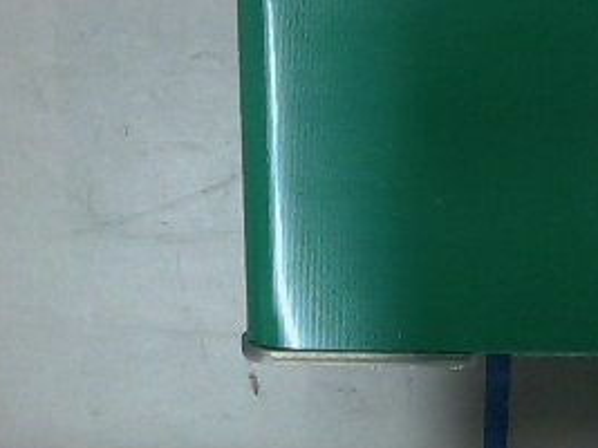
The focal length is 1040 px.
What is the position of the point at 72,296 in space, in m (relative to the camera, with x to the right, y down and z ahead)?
(-0.094, 0.030, 0.441)

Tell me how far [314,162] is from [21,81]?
0.14m

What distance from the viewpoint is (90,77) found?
415 mm

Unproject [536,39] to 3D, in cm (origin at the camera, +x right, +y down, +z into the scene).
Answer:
(7.6, -5.9, 32.7)

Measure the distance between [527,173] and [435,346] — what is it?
6.6 centimetres

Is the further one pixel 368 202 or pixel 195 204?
pixel 195 204

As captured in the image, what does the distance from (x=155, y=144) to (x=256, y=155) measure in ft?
0.28

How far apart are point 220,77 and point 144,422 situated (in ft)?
0.50

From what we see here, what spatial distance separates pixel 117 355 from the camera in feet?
1.46

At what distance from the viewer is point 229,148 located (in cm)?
41.8

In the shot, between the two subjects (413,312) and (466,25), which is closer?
(466,25)

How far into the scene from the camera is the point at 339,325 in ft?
1.16

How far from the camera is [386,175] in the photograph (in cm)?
34.2

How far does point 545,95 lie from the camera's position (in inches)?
13.05

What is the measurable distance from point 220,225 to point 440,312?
0.12m

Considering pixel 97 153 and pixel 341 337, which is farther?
pixel 97 153

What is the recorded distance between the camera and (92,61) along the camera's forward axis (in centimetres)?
41.4

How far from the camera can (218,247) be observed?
43.0 centimetres

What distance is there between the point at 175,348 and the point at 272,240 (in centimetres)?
11.2

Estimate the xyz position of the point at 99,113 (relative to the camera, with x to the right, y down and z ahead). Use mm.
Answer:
(-80, -45, 419)

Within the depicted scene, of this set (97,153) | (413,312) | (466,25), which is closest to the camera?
(466,25)

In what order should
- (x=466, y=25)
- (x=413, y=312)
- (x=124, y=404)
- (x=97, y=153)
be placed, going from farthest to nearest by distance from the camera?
(x=124, y=404)
(x=97, y=153)
(x=413, y=312)
(x=466, y=25)

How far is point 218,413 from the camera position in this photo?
1.473 ft
